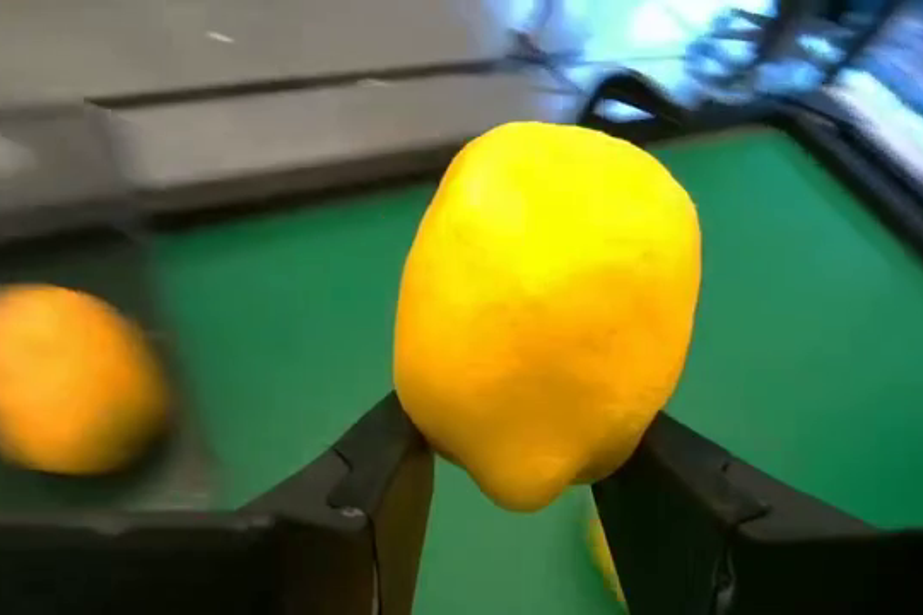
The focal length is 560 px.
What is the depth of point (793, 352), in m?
0.359
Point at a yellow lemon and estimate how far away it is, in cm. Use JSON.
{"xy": [551, 275], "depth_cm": 7.0}
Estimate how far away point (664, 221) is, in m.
0.074
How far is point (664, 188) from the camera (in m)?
0.078
